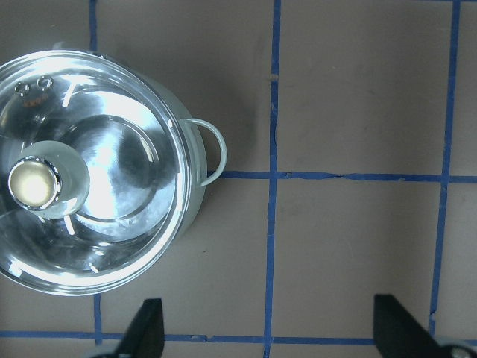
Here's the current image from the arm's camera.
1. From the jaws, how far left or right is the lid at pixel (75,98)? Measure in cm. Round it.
My estimate is 20 cm to the left.
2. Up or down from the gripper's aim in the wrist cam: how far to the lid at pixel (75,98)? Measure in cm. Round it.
Nudge it 13 cm up.
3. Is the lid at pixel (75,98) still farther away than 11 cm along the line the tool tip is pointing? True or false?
true
